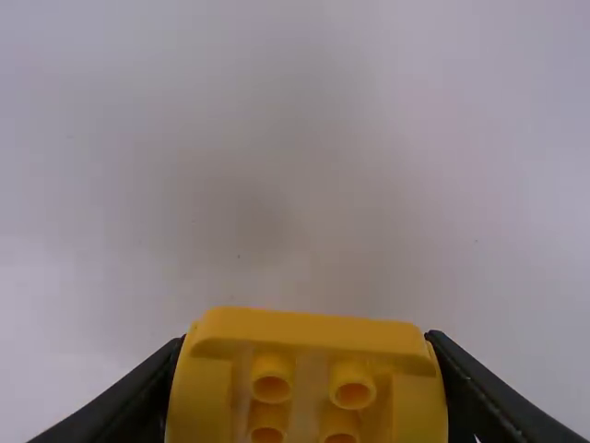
**Question:** Need to align with the yellow block at <309, 327>: what's my horizontal and vertical correction?
**Answer:** Right: 0.001 metres and up: 0.017 metres.

**Question:** Find the distance between the yellow block at <309, 327> and the camera.
A. 0.080 metres B. 0.044 metres
**Answer:** A

